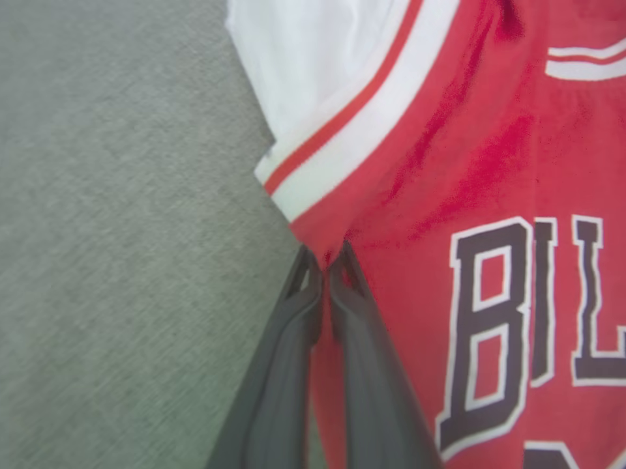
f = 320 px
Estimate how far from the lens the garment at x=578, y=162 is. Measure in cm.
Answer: 11.7 centimeters
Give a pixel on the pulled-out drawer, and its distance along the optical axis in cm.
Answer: I don't see any pulled-out drawer in this image.
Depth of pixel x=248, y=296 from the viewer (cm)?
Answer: 11.5 centimeters
